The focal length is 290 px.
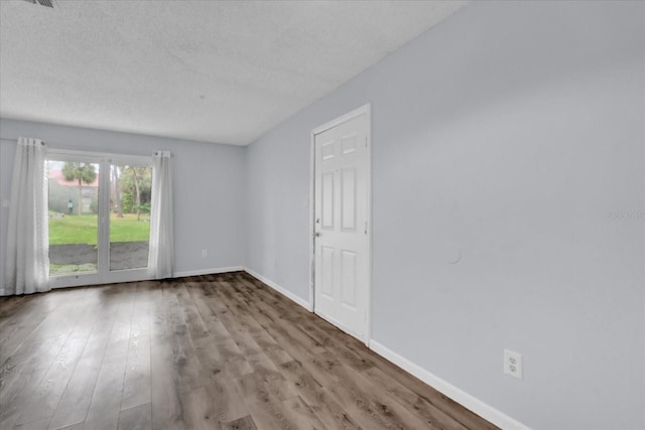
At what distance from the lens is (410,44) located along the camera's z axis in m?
2.26

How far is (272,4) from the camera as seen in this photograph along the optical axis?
6.13 ft

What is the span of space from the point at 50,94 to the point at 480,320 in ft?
15.5

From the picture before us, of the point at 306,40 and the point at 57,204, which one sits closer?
the point at 306,40

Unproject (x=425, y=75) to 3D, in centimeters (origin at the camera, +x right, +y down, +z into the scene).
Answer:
(76, -103, 214)

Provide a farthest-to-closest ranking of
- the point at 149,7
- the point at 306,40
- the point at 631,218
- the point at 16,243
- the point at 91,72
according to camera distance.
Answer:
1. the point at 16,243
2. the point at 91,72
3. the point at 306,40
4. the point at 149,7
5. the point at 631,218

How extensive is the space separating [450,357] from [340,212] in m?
1.65

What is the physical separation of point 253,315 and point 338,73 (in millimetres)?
2779

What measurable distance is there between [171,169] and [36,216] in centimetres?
193

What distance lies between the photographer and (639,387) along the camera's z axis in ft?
3.97

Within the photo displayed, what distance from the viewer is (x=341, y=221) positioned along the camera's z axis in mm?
3078

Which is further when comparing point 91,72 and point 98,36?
point 91,72

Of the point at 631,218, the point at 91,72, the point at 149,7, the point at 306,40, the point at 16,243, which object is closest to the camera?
the point at 631,218

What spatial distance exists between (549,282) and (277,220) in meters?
3.56

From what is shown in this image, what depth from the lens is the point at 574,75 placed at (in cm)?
139

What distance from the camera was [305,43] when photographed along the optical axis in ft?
7.54

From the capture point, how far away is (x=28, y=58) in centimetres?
253

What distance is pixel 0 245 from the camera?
4.15 m

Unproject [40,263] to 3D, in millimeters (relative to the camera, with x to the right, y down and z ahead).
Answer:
(-4106, 705, 4266)

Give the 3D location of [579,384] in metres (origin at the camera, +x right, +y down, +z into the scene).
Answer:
(1.20, 0.79, 1.37)

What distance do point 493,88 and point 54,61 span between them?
354 centimetres

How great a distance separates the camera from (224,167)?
5723 mm

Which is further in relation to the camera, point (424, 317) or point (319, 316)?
point (319, 316)
